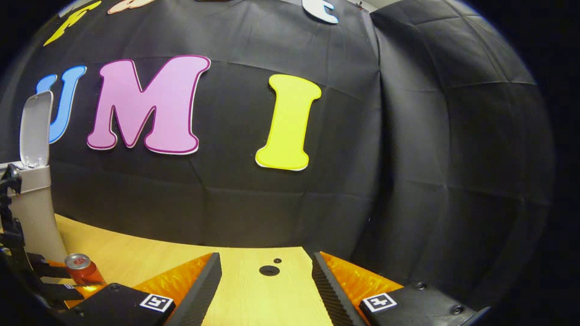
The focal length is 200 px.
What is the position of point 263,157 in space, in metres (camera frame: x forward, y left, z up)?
(0.534, 0.073, 0.017)

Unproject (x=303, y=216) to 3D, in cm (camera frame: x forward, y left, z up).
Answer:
(62.2, -4.9, -20.0)

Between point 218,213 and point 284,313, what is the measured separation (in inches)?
14.40

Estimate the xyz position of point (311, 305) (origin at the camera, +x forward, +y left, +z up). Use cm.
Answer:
(29.7, -6.0, -33.0)

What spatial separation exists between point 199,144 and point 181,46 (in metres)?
0.342

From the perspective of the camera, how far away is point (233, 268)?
418 millimetres

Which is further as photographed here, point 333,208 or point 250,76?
point 333,208

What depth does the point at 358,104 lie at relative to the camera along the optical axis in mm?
643

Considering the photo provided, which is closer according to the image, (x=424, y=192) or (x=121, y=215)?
(x=121, y=215)

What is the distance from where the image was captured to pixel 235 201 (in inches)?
20.83

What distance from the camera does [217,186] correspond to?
0.501 metres

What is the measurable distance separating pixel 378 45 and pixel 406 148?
0.565 metres

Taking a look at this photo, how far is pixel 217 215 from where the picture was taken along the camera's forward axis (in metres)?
0.517

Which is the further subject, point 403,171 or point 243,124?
point 403,171

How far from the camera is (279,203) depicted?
1.902 feet

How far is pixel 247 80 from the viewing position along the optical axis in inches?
18.95

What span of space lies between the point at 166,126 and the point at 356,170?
2.069ft

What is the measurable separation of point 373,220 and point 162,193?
77.6 centimetres

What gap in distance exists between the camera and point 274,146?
1.775ft

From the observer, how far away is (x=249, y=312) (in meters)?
0.253

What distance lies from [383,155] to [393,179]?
11.6cm
